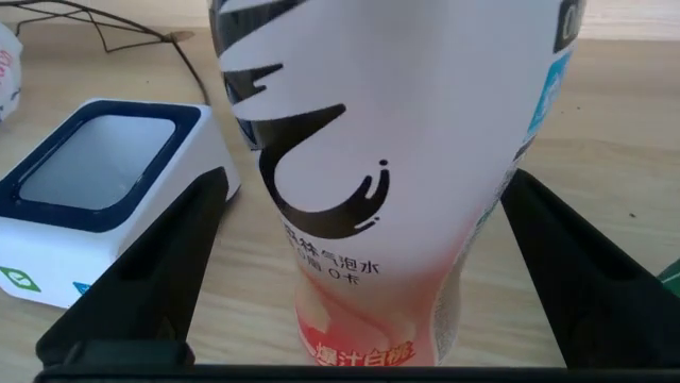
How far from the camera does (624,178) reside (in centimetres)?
23.7

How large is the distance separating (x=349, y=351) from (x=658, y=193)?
239 millimetres

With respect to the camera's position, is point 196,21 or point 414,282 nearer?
point 414,282

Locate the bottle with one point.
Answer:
(384, 160)

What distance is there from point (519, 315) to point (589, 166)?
0.14 meters

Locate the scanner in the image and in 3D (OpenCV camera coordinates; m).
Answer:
[101, 175], at (-0.120, -0.009, 0.177)

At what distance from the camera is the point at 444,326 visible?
117mm

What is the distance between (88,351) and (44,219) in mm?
137

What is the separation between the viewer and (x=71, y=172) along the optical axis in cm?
18.0

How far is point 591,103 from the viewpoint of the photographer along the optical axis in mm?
297

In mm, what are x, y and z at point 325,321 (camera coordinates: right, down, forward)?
(-4, 39, 107)

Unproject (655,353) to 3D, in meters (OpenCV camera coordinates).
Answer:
(0.058, 0.030, 0.066)

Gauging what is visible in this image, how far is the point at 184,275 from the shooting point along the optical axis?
0.09 meters

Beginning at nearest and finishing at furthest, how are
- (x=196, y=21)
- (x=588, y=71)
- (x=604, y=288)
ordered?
(x=604, y=288) → (x=588, y=71) → (x=196, y=21)

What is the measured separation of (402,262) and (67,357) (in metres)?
0.06

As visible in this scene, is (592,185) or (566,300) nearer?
(566,300)

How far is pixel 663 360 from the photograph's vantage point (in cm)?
6.5

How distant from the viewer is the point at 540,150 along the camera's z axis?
0.26 m

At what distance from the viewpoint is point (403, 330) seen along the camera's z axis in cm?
10.1
